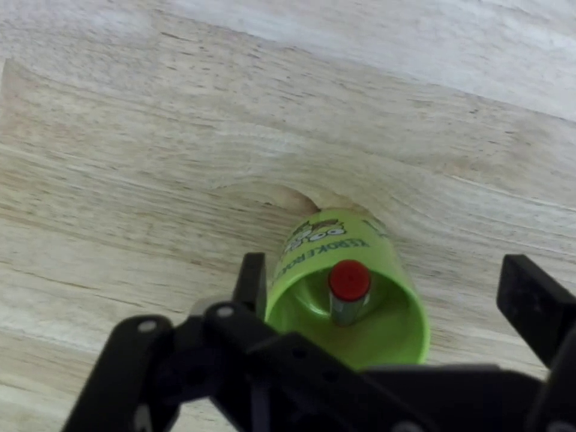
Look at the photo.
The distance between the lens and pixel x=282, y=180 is 29.6 centimetres.
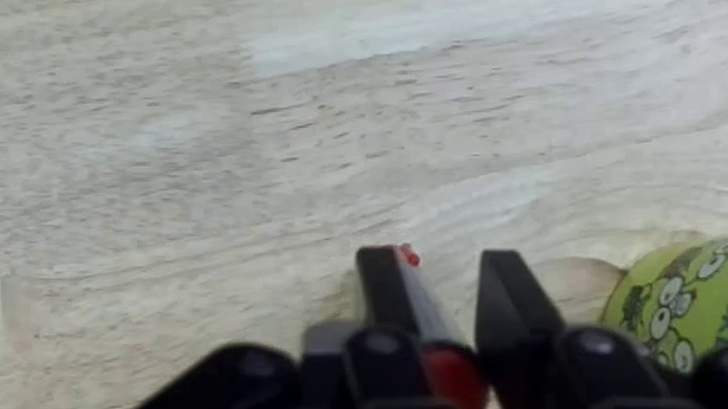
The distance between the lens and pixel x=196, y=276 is 29.7 centimetres.
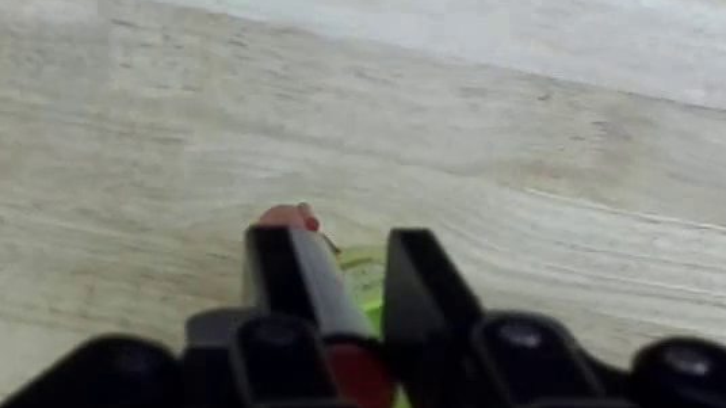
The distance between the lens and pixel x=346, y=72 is 46.1 centimetres.
